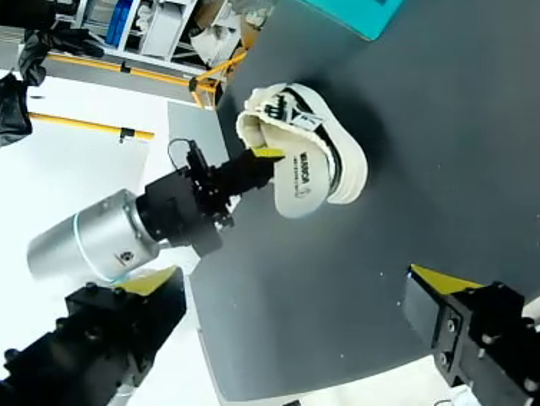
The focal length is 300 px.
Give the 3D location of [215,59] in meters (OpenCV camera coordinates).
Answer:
(-0.524, -1.299, 2.522)

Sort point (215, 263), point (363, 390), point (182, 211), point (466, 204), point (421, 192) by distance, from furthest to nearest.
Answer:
point (363, 390) > point (215, 263) > point (182, 211) > point (421, 192) > point (466, 204)

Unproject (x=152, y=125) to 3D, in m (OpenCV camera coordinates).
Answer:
(-0.928, -0.579, 2.179)

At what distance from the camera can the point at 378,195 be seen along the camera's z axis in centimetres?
33.5

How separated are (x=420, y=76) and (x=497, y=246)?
0.20 metres

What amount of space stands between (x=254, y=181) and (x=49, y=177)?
1.86 metres

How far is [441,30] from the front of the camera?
25.7 cm

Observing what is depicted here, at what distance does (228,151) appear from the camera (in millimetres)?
680

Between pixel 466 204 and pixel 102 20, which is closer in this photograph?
pixel 466 204

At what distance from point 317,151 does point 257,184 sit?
96 mm

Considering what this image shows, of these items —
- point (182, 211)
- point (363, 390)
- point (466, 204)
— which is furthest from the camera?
point (363, 390)

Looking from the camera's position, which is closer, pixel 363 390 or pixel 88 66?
pixel 363 390

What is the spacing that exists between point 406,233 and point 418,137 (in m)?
0.11

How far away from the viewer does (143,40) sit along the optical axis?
2.06m

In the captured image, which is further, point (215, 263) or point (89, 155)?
point (89, 155)

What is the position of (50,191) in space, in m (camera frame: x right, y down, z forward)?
(-1.397, -0.023, 1.547)

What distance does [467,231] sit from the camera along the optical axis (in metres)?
0.24

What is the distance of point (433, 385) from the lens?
930 mm

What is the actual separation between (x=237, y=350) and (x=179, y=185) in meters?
0.44

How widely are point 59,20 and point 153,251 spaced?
2.74 meters

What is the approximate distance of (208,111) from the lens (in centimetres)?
74.8

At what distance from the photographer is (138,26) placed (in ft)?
6.42

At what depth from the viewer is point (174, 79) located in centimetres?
227.7
